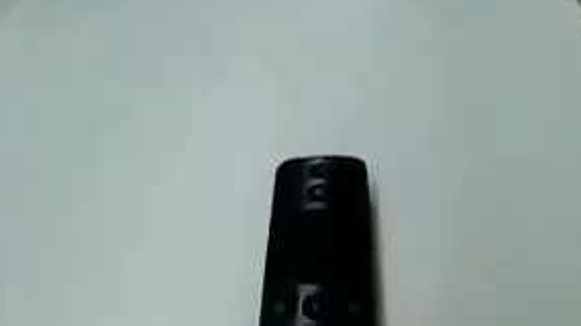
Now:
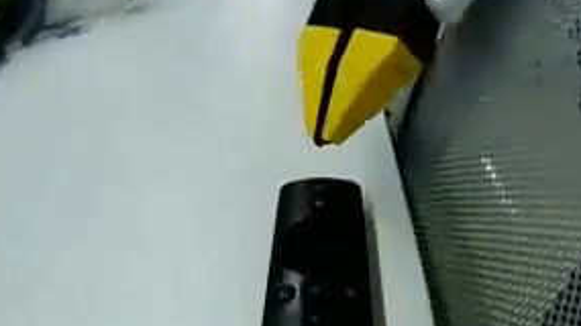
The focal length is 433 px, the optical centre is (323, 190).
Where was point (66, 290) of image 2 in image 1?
[461, 288]
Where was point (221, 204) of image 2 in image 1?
[576, 195]
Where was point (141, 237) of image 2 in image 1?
[520, 225]
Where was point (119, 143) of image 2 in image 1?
[424, 90]
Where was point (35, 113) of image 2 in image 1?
[263, 21]
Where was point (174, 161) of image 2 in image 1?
[505, 130]
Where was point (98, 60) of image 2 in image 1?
out of view
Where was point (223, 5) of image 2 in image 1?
out of view
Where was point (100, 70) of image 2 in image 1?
out of view
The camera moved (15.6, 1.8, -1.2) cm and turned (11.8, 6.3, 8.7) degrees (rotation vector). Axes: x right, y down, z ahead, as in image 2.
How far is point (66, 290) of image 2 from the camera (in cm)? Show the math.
In image 1: (461, 288)
Lens distortion: too large to triangulate
Depth by eye ≈ 16.2 cm
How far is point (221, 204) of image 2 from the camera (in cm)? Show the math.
In image 1: (576, 195)
Lens distortion: too large to triangulate
Depth by eye ≈ 21.0 cm
